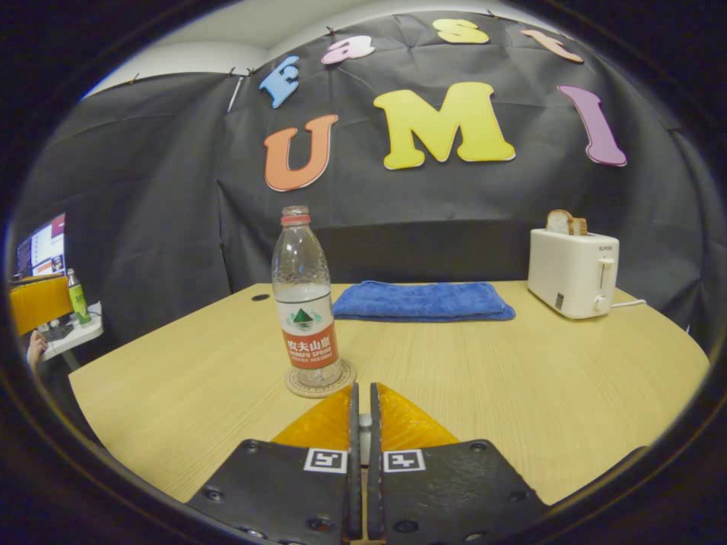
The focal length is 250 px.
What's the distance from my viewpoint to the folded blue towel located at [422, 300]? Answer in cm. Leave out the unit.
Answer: 49.7
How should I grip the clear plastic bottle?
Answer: Gently around the body, keeping it upright.
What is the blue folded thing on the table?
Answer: It is a towel.
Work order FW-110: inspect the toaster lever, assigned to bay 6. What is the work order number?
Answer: The work order number is FW-110.
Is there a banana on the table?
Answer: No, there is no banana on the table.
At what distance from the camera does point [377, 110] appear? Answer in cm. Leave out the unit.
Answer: 61.3
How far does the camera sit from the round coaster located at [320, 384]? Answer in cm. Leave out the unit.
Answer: 26.4
